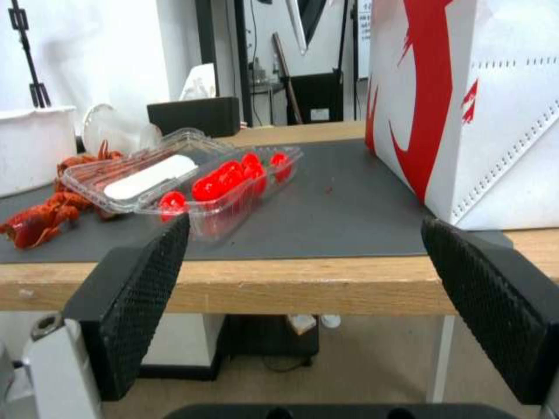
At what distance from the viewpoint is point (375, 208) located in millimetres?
287

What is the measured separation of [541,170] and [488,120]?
52mm

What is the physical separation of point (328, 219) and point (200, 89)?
61.7 cm

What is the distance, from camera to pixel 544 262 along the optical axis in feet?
0.62

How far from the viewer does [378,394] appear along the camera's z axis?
1032 millimetres

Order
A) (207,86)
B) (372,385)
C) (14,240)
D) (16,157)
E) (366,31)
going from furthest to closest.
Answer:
(366,31) > (372,385) > (207,86) > (16,157) > (14,240)

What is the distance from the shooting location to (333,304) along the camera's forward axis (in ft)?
0.65

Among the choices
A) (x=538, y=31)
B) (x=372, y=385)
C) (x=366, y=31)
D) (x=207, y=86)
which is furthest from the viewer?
(x=366, y=31)

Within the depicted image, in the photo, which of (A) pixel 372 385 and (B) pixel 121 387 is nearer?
(B) pixel 121 387

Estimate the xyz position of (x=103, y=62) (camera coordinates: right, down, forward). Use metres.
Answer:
(-0.531, -0.330, 0.839)

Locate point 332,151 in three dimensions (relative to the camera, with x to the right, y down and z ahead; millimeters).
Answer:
(91, -77, 501)

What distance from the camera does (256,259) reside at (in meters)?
0.23

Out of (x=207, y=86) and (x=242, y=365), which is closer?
(x=207, y=86)

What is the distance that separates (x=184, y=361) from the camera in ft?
3.72

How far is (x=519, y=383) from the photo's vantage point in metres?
0.07

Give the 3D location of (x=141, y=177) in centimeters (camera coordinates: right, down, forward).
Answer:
(-17.9, -3.1, 36.1)

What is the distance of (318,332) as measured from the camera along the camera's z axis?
1193 mm

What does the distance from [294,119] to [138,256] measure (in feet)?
8.99

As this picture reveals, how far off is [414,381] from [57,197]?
1.18 m

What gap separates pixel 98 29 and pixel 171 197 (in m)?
0.78

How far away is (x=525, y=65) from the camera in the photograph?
193mm

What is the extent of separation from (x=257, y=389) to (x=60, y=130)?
0.90m

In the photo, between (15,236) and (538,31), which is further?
(15,236)
